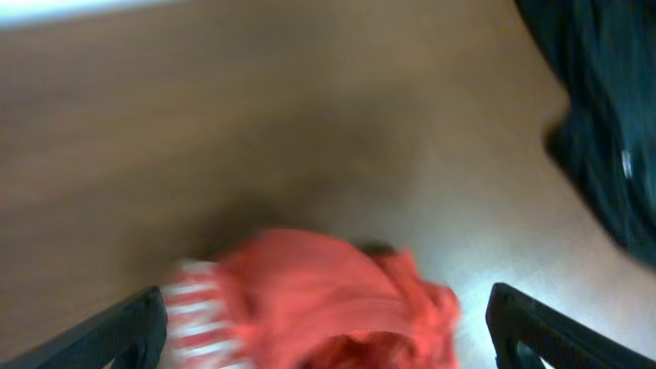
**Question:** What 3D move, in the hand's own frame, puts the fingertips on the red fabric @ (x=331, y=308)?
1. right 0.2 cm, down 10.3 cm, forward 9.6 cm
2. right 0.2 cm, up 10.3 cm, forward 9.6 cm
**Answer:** 1. right 0.2 cm, down 10.3 cm, forward 9.6 cm

